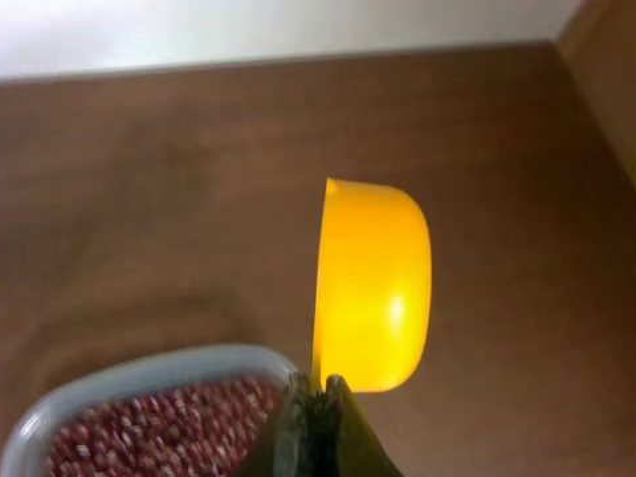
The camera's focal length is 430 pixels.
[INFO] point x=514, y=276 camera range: 0.377 m.
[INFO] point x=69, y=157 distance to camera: 0.367 m.
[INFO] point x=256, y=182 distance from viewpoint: 0.381 m.
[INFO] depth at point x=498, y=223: 0.397 m.
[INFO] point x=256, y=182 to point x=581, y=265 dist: 0.305 m.
